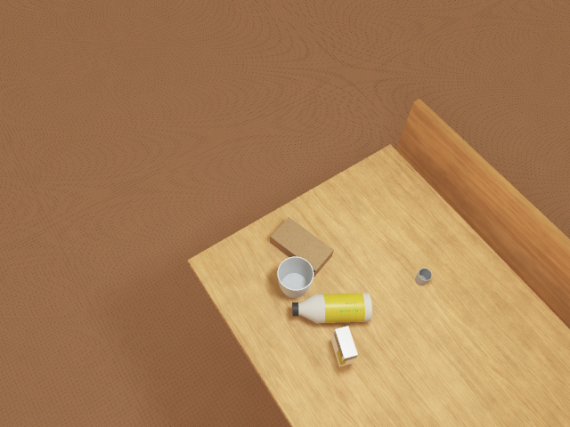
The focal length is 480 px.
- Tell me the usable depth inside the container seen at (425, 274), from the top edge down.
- 3.5 cm
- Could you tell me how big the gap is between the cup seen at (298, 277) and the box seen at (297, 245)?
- 1.0 cm
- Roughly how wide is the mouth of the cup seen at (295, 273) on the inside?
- 7.5 cm
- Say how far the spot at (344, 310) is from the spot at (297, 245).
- 19.3 cm
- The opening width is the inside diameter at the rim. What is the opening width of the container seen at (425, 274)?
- 2.8 cm
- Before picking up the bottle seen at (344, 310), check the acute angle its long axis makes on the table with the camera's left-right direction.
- 2°
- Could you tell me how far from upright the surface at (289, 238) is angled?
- 90°
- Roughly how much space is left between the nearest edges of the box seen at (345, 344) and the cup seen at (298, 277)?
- 10.7 cm
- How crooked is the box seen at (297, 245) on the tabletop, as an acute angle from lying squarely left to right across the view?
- 39°
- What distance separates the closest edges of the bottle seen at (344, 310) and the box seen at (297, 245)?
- 5.6 cm
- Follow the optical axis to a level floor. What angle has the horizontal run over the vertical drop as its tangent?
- 29°
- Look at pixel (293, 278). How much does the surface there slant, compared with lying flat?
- 1°
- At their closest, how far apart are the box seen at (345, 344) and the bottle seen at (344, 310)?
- 2.2 cm
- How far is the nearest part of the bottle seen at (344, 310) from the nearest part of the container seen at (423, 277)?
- 12.8 cm
